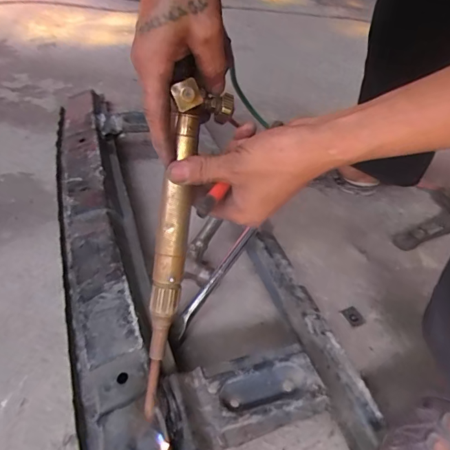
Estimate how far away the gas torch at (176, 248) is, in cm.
35.9
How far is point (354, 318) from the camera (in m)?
0.72
